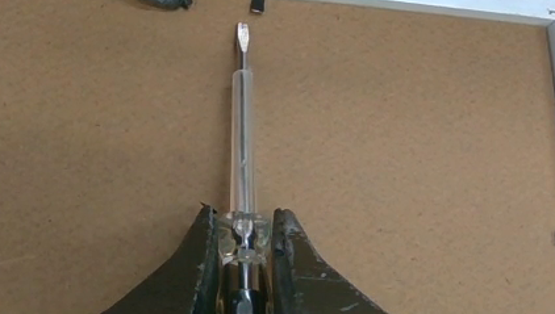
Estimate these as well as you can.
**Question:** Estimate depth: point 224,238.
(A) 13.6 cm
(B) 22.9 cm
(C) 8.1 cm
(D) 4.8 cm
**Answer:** (A)

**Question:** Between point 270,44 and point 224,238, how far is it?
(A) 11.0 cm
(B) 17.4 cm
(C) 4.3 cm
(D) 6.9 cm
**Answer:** (D)

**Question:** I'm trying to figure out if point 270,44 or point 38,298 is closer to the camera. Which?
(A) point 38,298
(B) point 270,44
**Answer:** (A)

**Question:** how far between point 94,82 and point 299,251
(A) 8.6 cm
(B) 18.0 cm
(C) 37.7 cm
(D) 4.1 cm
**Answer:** (A)

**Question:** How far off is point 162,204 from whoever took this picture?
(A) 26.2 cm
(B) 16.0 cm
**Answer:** (B)

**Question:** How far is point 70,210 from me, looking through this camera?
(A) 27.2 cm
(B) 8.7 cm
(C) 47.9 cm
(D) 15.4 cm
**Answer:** (D)

